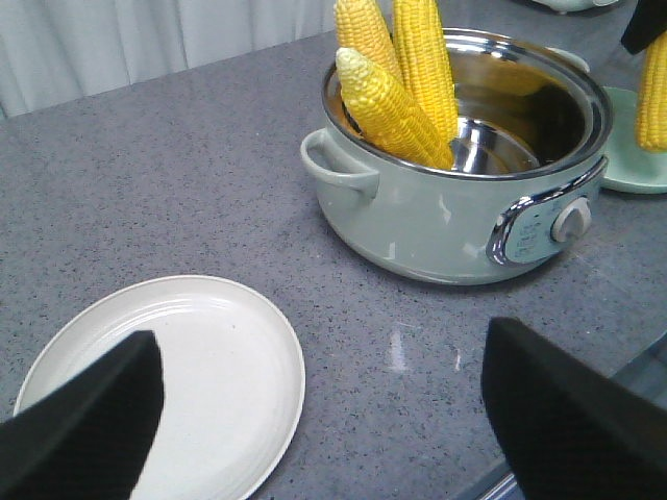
Prompt: The distance from the gripper fingertips to the white plate near (x=232, y=356) is what (cm)? Roughly is fine. Don't use digits.
Response: thirty centimetres

